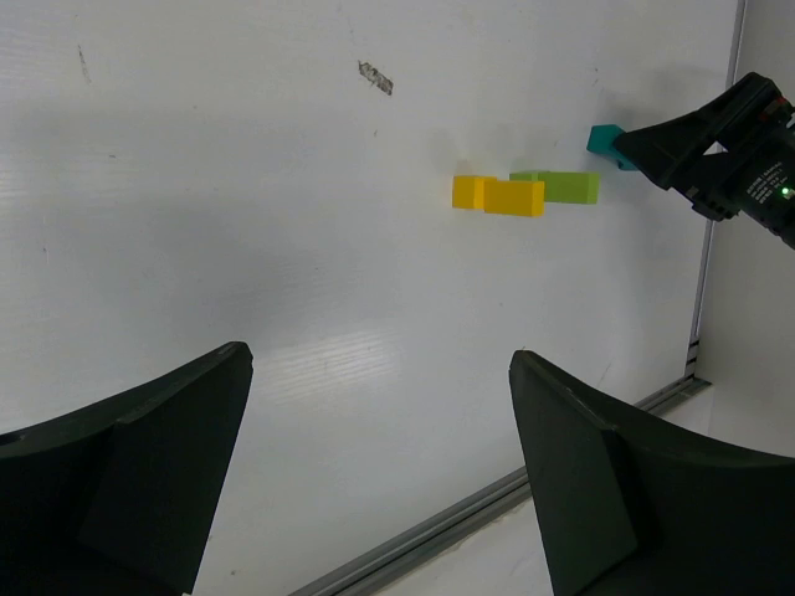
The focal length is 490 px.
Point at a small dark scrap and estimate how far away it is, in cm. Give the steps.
Location: (368, 71)
Edges: (359, 63), (392, 91)
Size in pixels = √((392 − 359)² + (91 − 63)²) = 43 px
True size ≈ 3.0 cm
Distance from the camera = focal length × true size ÷ size in pixels = 490 × 3.0 ÷ 43 = 34.2 cm
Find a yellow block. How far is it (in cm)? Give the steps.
Location: (514, 198)
Edges: (513, 214), (515, 182)
Size in pixels = √((515 − 513)² + (214 − 182)²) = 32 px
True size ≈ 2.3 cm
Distance from the camera = focal length × true size ÷ size in pixels = 490 × 2.3 ÷ 32 = 35.2 cm
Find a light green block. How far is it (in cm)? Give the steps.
Location: (564, 186)
Edges: (553, 201), (555, 171)
Size in pixels = √((555 − 553)² + (201 − 171)²) = 30 px
True size ≈ 2.4 cm
Distance from the camera = focal length × true size ÷ size in pixels = 490 × 2.4 ÷ 30 = 39.2 cm
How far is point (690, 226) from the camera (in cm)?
65.7
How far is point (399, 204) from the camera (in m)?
0.37
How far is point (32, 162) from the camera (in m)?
0.23
